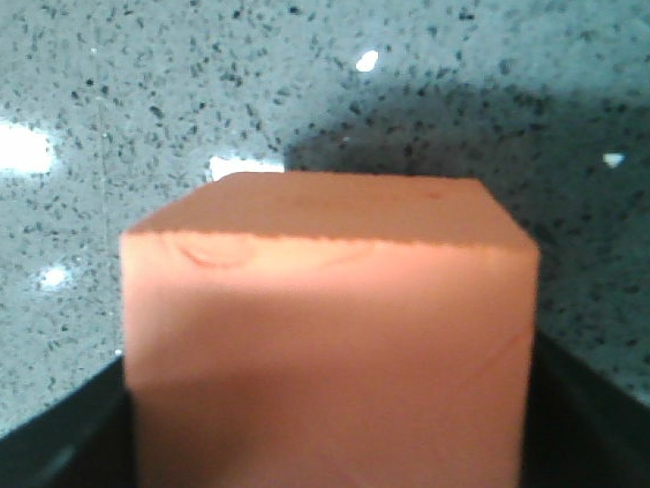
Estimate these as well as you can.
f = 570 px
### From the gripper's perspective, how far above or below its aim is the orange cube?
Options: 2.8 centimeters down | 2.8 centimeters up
2.8 centimeters up

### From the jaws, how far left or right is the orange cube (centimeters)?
0.3 centimeters to the left

